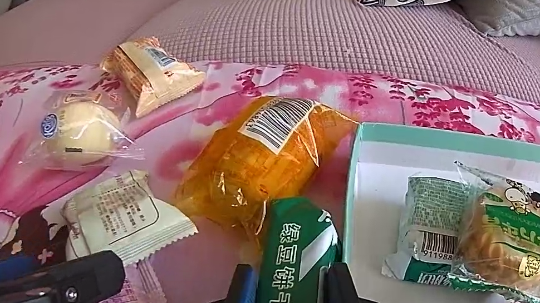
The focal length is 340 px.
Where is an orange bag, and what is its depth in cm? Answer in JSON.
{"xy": [264, 157], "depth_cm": 16.6}
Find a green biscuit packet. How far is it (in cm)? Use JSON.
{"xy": [301, 234], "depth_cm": 13.3}
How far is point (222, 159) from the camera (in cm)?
16.5
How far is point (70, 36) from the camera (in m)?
0.449
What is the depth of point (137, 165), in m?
0.218
